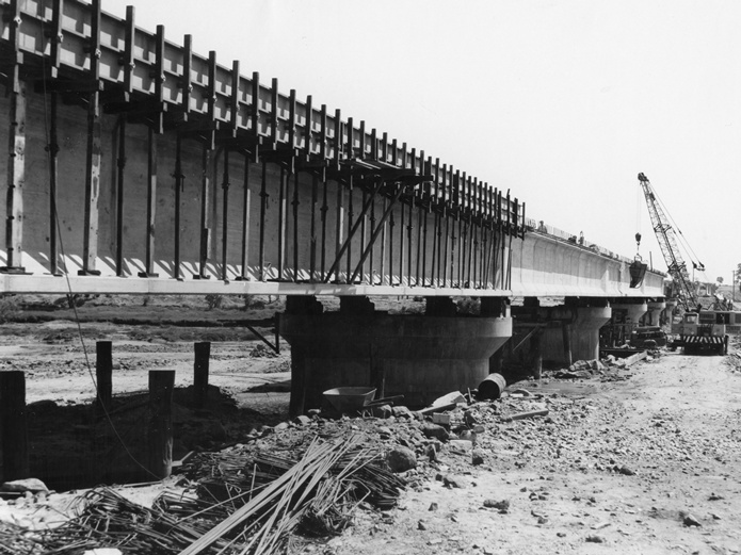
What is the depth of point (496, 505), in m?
10.72
